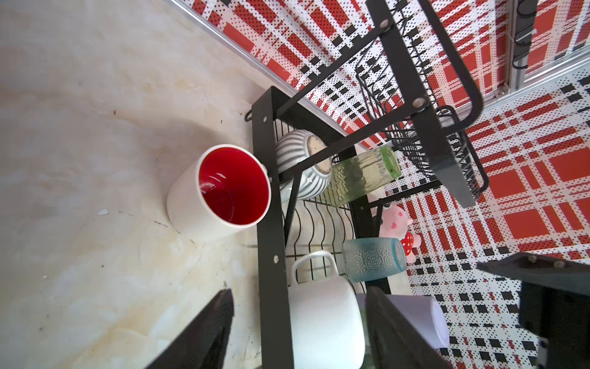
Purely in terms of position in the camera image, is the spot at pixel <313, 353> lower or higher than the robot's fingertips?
In the camera image, the spot at pixel <313, 353> appears lower than the robot's fingertips.

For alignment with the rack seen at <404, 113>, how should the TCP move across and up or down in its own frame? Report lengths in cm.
In the gripper frame, pointing the fingers straight at the rack seen at <404, 113> calls for a shift of 9.2 cm to the right and 5.7 cm up.

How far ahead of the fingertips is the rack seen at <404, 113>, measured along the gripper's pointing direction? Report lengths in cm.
12.2 cm in the pointing direction.

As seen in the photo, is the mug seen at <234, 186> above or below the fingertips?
In the photo, the mug seen at <234, 186> is above the fingertips.

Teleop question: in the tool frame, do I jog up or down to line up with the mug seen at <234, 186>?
For pointing at the mug seen at <234, 186>, the required vertical shift in gripper coordinates is down.

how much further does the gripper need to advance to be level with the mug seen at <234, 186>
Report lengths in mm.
176 mm in the pointing direction.

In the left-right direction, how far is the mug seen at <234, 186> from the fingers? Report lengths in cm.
Roughly 8.2 cm to the left.

